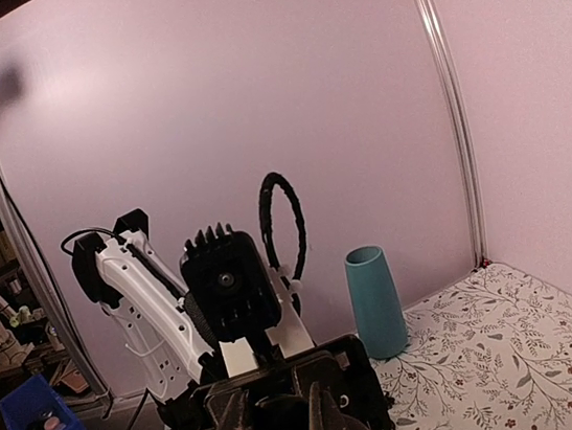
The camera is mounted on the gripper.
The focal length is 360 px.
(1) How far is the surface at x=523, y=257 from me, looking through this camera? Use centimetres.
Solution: The distance between the lens and the surface at x=523, y=257 is 71.2 cm.
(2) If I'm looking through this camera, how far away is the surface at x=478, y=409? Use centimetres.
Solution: In camera coordinates, the surface at x=478, y=409 has a depth of 44.2 cm.
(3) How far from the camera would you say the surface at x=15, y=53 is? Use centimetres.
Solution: The depth of the surface at x=15, y=53 is 54.1 cm.
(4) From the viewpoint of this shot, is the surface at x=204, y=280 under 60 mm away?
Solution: no
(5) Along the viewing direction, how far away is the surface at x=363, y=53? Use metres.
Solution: Along the camera's viewing axis, the surface at x=363, y=53 is 0.710 m out.
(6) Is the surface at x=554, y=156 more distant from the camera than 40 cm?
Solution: yes
